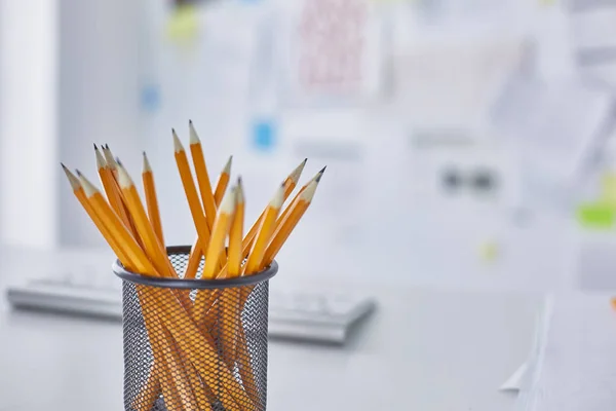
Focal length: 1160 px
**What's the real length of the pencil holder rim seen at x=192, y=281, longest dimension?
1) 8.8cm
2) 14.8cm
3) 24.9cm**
1)

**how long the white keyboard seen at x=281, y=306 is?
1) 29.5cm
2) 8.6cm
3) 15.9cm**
1)

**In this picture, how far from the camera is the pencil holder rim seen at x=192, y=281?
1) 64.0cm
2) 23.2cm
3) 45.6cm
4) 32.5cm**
1)

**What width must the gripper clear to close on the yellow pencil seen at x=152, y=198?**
0.7cm.

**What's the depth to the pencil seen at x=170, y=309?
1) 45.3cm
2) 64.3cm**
2)

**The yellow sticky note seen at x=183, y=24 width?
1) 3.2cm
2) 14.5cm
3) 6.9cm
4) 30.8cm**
3)

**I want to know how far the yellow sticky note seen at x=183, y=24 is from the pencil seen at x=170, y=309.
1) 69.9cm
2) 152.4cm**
2)

